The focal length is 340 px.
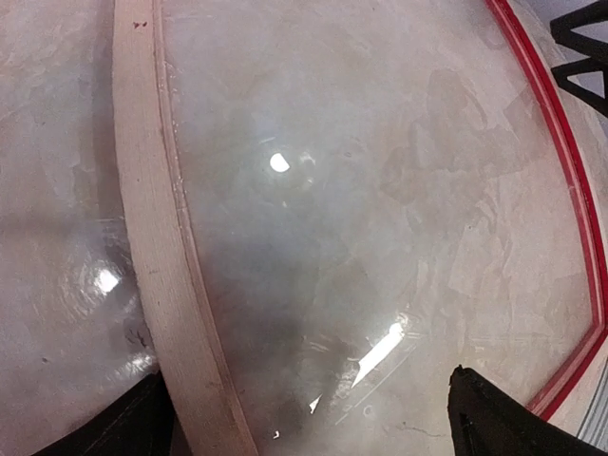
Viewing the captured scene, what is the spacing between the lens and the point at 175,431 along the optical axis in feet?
0.311

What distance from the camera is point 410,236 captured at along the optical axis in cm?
14.6

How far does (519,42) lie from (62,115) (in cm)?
36.3

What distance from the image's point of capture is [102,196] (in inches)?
3.96

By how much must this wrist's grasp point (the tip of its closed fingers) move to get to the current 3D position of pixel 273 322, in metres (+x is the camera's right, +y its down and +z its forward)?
(-0.012, -0.017, 0.021)

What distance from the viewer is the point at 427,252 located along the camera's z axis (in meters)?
0.148

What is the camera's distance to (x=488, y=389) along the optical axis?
0.241 feet

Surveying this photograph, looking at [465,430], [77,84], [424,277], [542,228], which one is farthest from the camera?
[542,228]

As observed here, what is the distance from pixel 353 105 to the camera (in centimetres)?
14.8

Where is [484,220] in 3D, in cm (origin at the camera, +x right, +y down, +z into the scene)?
(10.0, -0.4, 16.9)

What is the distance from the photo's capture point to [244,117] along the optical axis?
0.414ft

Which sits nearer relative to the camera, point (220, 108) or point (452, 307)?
point (220, 108)

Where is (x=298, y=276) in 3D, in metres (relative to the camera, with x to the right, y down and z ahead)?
(-0.002, 0.018, 0.122)

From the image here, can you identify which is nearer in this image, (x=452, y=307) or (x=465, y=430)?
(x=465, y=430)

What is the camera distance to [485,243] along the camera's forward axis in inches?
6.55

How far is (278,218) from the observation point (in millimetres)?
124

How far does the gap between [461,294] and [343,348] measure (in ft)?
0.230

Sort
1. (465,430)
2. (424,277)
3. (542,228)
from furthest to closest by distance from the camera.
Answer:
(542,228) → (424,277) → (465,430)

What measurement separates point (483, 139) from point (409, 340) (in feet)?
0.433

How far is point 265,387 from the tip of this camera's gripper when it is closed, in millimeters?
23

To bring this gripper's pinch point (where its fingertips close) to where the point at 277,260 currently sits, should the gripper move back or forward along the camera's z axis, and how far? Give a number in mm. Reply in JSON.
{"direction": "forward", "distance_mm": 27}

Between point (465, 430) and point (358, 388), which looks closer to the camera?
point (465, 430)

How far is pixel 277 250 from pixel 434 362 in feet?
0.296

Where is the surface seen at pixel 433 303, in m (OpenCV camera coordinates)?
(0.059, 0.035, 0.145)

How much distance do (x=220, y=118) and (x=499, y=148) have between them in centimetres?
17.3

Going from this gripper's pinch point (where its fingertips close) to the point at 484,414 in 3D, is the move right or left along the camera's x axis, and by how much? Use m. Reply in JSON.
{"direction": "right", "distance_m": 0.046}

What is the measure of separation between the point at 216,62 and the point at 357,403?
0.152 metres
